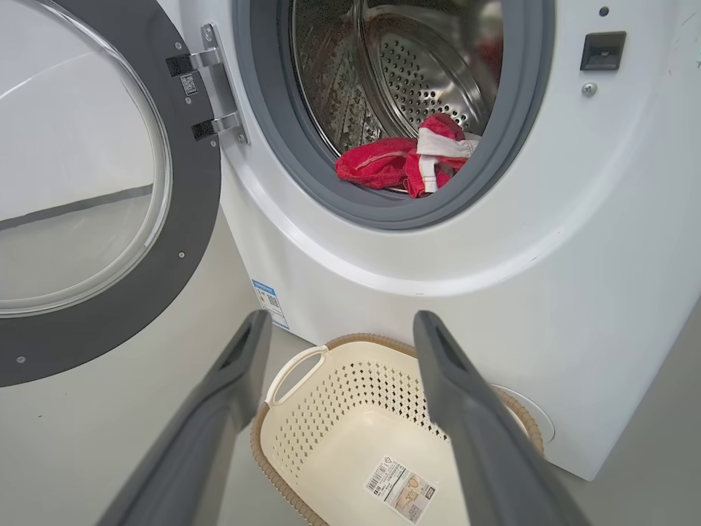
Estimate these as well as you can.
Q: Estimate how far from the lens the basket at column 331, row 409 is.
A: 523 mm.
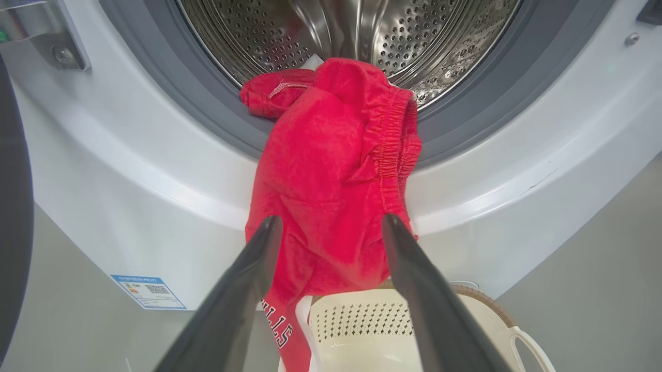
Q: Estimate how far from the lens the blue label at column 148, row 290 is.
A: 382 mm.
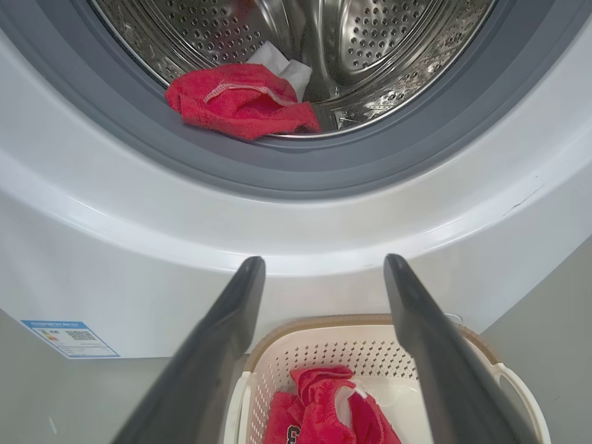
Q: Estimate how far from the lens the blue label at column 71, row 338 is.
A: 406 mm.
